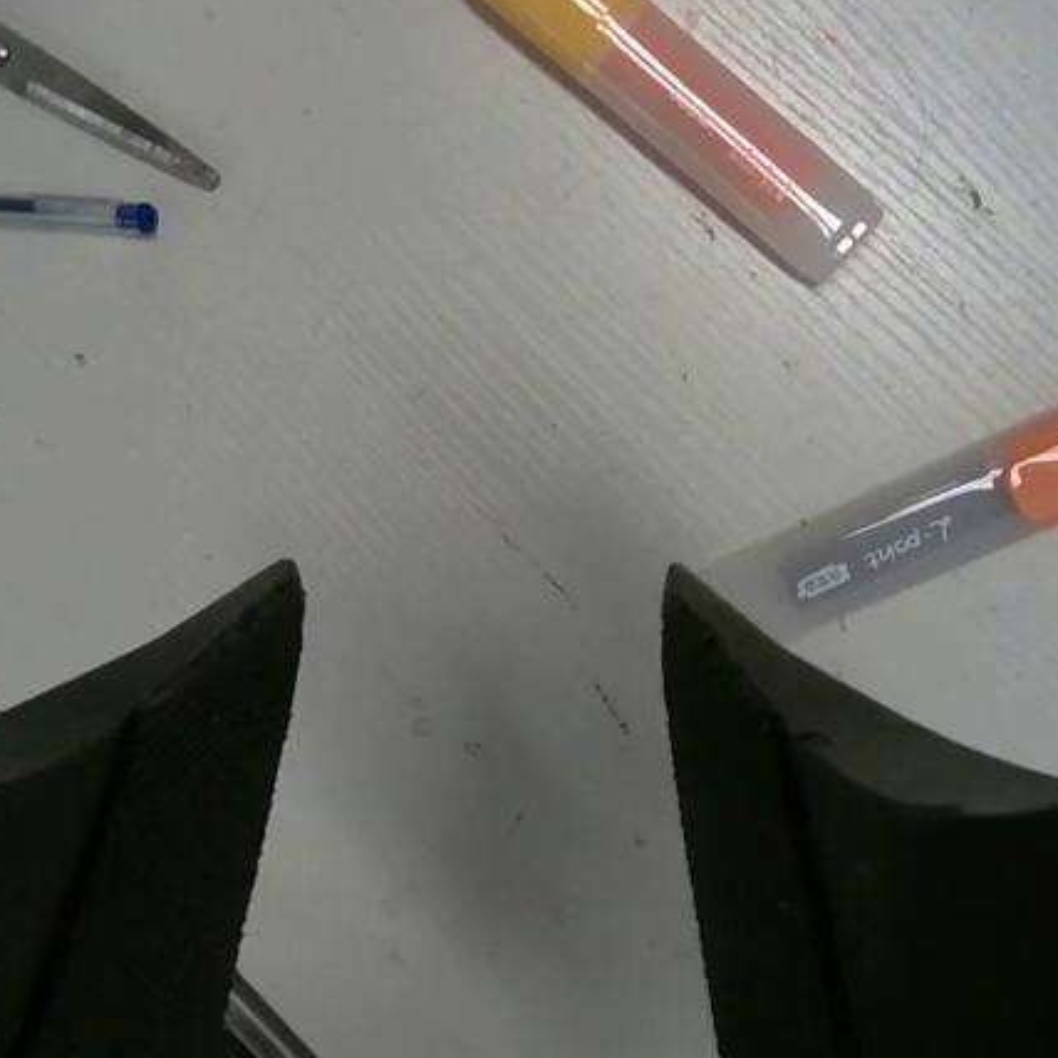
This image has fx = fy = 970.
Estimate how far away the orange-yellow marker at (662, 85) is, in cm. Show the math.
Real size ≈ 2.3 cm
Edges: (628, 125), (698, 44)
Apparent size = √((698 - 628)² + (125 - 44)²) = 107 px
Depth = focal length · real size / apparent size = 970 · 2.3 / 107 = 20.9 cm
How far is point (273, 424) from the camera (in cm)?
26.6
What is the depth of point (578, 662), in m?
0.257
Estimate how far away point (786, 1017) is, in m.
0.081
